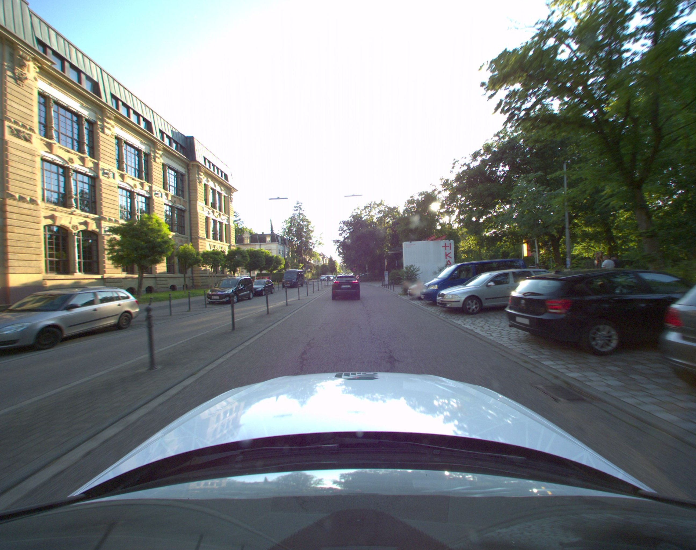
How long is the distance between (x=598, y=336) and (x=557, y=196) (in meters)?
6.71

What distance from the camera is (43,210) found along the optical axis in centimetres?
1767

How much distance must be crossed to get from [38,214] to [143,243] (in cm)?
638

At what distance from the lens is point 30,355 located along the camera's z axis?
6331 mm

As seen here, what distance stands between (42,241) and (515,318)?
2693cm

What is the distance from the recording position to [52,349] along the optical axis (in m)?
6.77

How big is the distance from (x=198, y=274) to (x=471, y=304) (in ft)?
113

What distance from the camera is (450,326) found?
7.43m

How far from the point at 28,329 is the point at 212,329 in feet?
13.4

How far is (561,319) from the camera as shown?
4.51 meters

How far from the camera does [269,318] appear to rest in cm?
905

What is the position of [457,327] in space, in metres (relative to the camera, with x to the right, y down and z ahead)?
(2.92, 1.49, 7.26)

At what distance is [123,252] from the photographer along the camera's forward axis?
17.2 meters

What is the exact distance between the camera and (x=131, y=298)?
32.1ft

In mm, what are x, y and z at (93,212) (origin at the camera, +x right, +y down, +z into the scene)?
(-21892, -5088, 21953)

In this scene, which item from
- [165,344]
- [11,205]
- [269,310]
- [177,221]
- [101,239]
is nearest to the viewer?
[165,344]

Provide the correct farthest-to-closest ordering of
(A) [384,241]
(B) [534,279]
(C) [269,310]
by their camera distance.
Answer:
1. (A) [384,241]
2. (C) [269,310]
3. (B) [534,279]

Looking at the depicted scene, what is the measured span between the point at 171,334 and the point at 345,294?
8959mm

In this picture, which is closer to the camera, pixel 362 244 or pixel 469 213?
pixel 469 213

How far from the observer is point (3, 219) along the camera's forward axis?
15.5m

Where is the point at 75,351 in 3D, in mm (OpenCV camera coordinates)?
(-6724, 1874, 6314)

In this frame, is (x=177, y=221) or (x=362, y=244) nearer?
(x=177, y=221)

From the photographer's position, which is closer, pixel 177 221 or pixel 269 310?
pixel 269 310
